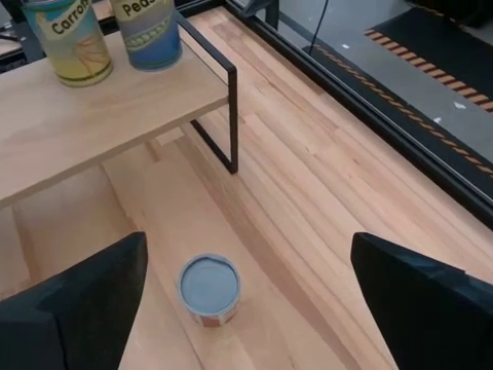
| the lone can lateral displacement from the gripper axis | 2.5 cm to the left |
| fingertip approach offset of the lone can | 18.9 cm |
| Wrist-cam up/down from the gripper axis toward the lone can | down |
